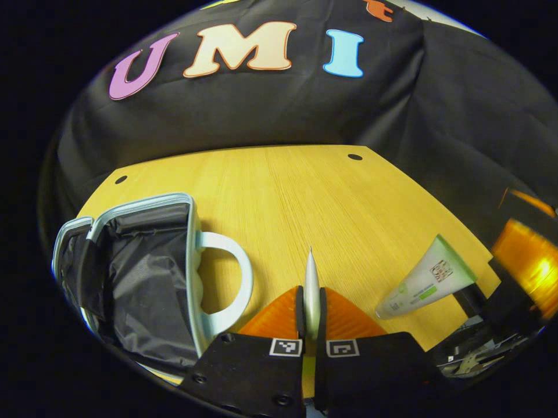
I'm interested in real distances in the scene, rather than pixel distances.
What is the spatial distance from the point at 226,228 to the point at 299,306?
0.773 feet

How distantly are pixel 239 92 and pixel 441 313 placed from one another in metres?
0.787

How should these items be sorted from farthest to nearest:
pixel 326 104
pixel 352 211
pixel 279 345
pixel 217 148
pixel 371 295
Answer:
pixel 217 148, pixel 326 104, pixel 352 211, pixel 371 295, pixel 279 345

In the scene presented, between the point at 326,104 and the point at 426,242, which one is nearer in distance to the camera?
the point at 426,242

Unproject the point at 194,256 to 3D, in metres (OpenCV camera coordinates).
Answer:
(-0.099, 0.060, 0.192)

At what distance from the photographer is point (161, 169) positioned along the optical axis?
1.737ft

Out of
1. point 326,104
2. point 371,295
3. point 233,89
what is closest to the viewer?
point 371,295

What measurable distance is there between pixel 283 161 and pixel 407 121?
0.640m

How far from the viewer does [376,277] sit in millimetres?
221

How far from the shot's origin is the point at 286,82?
0.486m

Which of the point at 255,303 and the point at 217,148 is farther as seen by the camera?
the point at 217,148

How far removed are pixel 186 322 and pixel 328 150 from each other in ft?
2.245

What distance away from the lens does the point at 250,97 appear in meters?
0.513

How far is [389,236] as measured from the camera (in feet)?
0.933

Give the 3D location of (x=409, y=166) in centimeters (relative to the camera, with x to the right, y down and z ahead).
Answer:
(56.5, -22.4, 65.6)

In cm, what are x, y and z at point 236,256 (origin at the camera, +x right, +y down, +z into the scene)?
(-5.0, 6.1, 20.3)

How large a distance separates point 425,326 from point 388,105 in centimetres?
83.5

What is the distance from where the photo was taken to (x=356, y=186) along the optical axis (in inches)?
16.61

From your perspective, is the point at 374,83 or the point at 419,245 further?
the point at 374,83

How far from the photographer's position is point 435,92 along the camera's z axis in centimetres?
42.0

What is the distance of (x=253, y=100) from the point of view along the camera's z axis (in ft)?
1.715

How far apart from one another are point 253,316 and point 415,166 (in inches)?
33.32

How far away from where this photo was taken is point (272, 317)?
0.091 m
